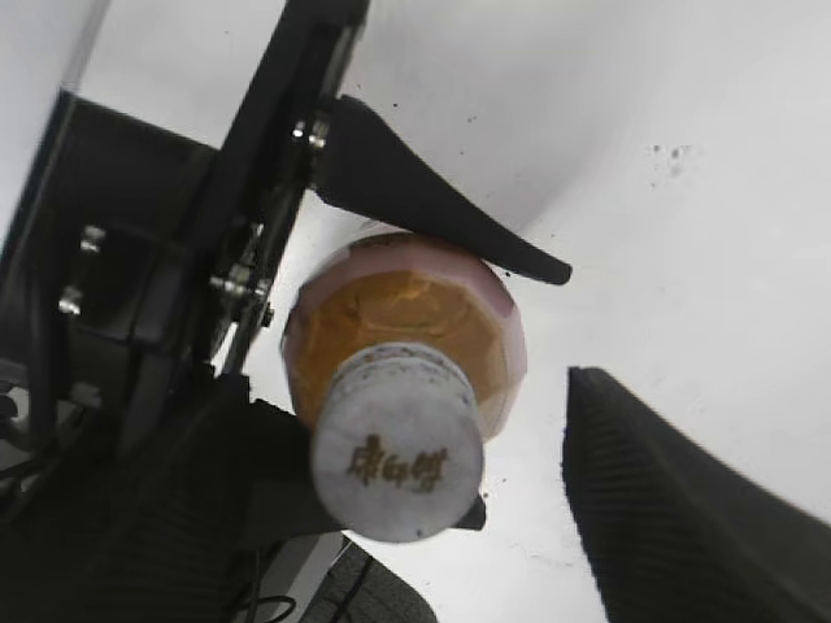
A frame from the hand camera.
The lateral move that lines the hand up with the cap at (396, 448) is 3 mm left.
